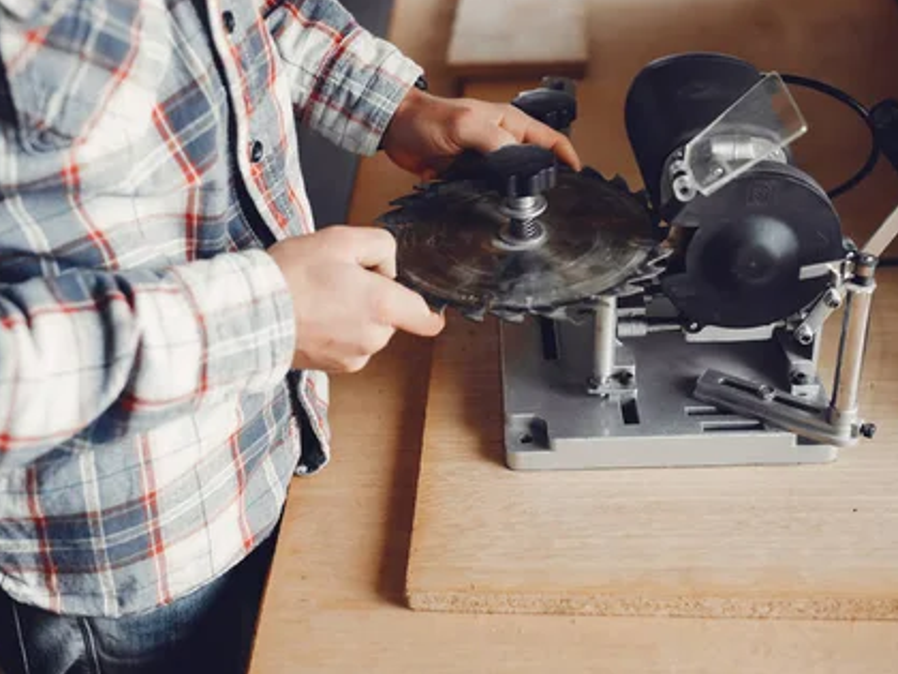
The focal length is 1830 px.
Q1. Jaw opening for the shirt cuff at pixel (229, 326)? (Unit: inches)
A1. 4.0 in

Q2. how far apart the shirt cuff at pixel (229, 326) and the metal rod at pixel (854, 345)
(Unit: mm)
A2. 445 mm

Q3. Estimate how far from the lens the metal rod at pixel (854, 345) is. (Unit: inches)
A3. 50.3 in

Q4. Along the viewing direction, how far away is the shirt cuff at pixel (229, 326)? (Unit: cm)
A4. 114.9 cm

